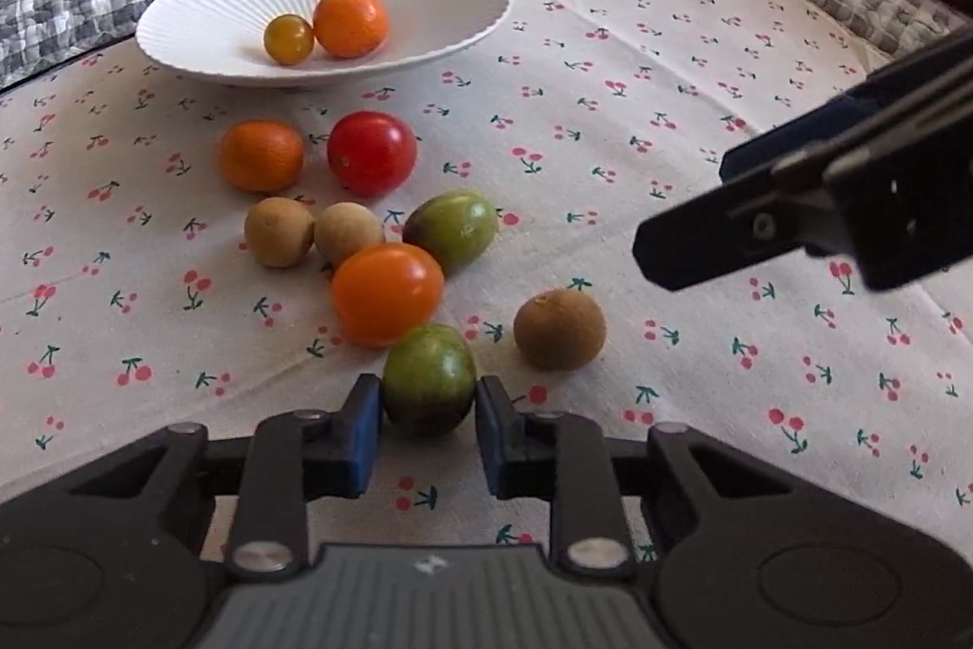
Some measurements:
Input: I'm curious how wide the red tomato near (370, 148) is. I need it in cm. No need to be exact.
Output: 4 centimeters
Input: Need depth of the orange tomato near (388, 290) from the camera. I need it in cm. No need to be exact.
Output: 18 centimeters
Input: Which is farther out, the red tomato near (370, 148) or the green fruit near (430, 366)?
Output: the red tomato
